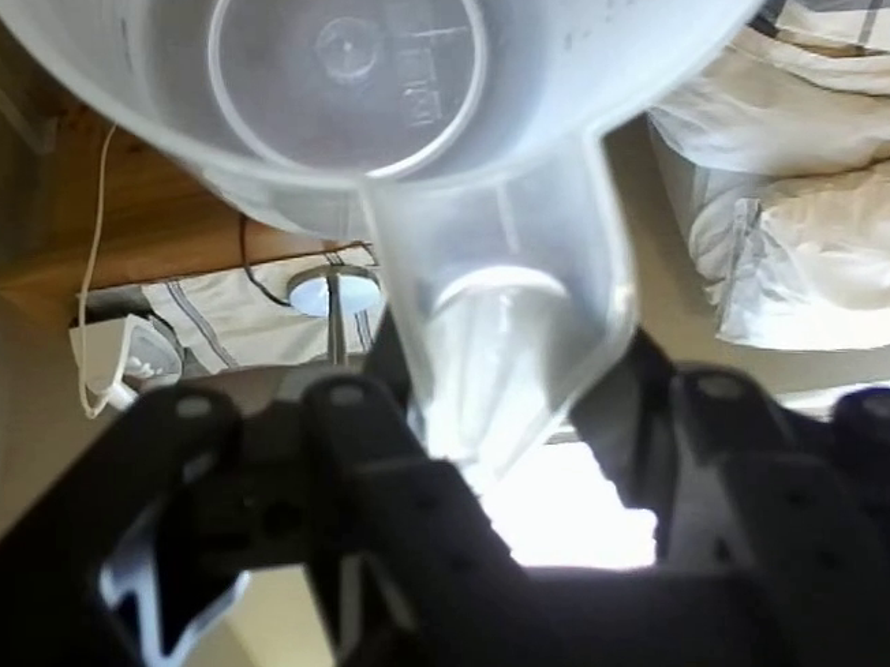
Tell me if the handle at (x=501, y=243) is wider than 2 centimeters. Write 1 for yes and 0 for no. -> 1
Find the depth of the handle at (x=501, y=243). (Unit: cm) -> 15 centimeters
